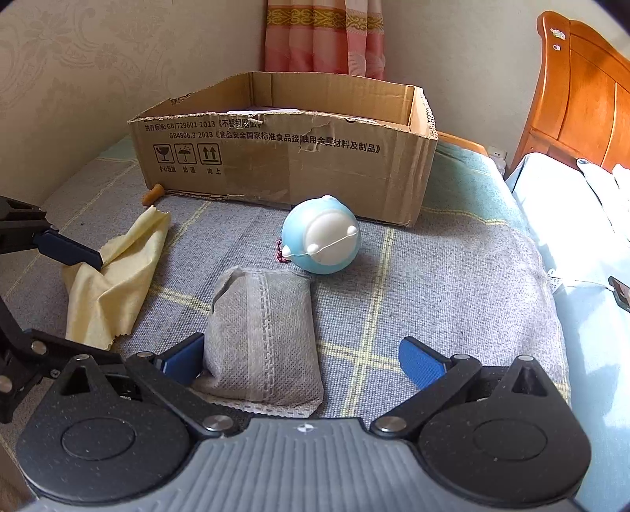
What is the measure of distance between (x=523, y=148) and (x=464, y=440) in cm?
117.2

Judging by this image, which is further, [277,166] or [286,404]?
[277,166]

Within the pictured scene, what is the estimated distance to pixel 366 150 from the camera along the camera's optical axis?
17.5 cm

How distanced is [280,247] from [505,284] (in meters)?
0.17

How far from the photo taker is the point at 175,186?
0.24 metres

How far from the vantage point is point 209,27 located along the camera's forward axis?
1.475 feet

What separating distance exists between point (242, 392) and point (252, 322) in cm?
3.5

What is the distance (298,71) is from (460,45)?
67.7cm

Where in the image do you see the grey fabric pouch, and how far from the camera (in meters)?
(262,335), 0.137 meters

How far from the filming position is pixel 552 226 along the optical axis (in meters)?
0.56

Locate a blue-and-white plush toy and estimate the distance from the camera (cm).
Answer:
[321, 236], 15.7 cm

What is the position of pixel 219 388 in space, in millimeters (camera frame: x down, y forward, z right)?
(54, 123, -39)

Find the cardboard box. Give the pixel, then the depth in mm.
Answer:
(284, 158), 196 mm

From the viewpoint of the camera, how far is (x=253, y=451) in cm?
4.7

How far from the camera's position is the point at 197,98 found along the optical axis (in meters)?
0.28

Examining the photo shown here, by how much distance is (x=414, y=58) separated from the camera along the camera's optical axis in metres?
0.85

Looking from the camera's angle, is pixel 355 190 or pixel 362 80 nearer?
pixel 355 190

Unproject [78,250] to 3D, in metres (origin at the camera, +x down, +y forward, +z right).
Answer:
(-0.014, 0.159, -0.156)

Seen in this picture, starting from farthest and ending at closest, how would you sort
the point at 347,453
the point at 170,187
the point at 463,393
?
1. the point at 170,187
2. the point at 463,393
3. the point at 347,453

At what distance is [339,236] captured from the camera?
15.9cm

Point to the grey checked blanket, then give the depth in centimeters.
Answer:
(453, 276), 18.6 centimeters
